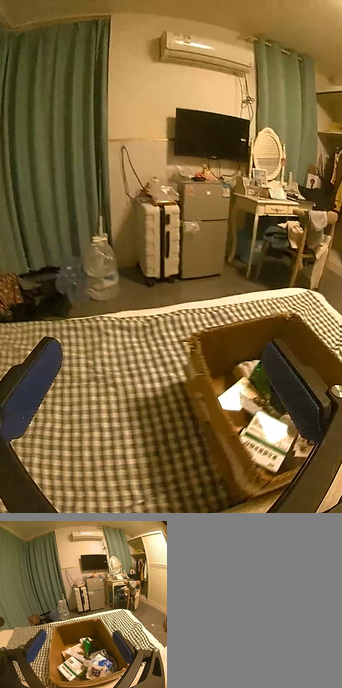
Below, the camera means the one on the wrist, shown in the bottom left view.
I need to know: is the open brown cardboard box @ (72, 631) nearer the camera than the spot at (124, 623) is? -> yes
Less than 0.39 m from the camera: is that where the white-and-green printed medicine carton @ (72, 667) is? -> yes
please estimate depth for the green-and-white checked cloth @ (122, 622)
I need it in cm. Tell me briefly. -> The green-and-white checked cloth @ (122, 622) lies at roughly 49.6 cm from the camera.
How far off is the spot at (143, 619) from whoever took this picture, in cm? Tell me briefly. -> The spot at (143, 619) is at a depth of 124.1 cm.
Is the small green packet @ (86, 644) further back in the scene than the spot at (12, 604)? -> no
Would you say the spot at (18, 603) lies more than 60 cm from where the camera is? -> yes
